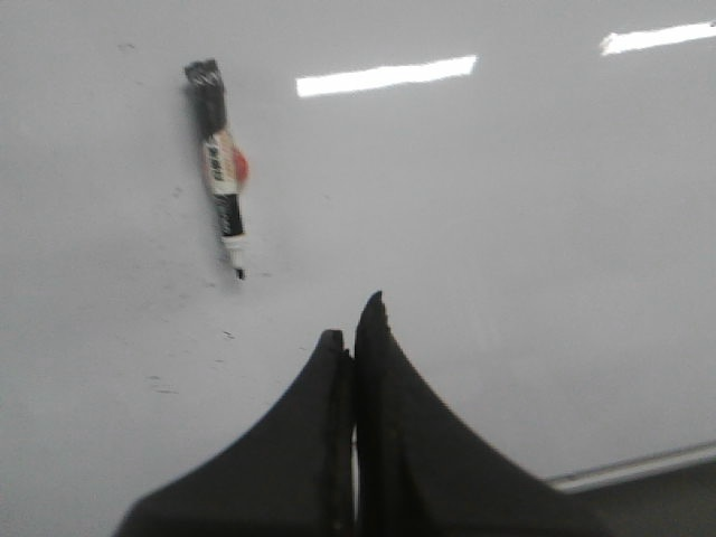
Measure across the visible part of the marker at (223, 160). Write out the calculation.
Physical size ≈ 12.2 cm
Edge pixels: (205, 62), (242, 255)
Size in pixels = sqrt((242 - 205)^2 + (255 - 62)^2) = 197 px
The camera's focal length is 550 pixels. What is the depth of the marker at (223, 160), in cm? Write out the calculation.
Depth = focal length * physical size / size in pixels = 550 * 12.2 / 197 = 34.1 cm
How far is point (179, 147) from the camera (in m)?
0.364
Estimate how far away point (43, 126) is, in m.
0.348
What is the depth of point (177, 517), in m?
0.053
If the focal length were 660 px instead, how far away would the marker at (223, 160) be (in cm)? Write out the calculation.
Depth = focal length * physical size / size in pixels = 660 * 12.2 / 197 = 40.9 cm
